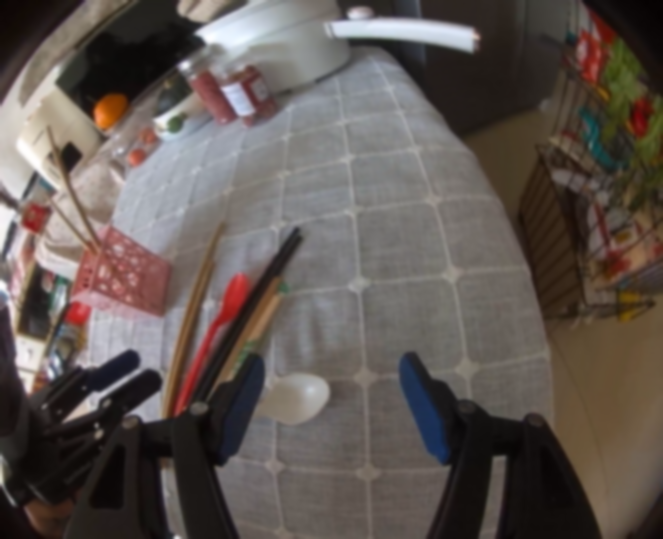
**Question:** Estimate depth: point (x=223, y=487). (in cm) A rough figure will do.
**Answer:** 16 cm.

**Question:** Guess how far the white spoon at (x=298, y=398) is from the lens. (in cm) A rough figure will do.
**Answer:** 17 cm.

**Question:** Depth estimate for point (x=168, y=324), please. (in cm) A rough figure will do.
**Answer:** 23 cm.

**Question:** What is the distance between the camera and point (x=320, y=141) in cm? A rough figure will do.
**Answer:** 26 cm.

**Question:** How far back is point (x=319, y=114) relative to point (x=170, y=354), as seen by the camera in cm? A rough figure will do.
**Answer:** 5 cm.

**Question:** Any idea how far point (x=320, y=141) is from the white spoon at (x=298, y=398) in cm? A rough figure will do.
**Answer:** 26 cm.

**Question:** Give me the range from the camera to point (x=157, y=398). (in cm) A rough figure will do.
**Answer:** 21 cm.

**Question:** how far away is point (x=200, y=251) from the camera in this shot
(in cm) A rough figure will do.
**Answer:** 25 cm.

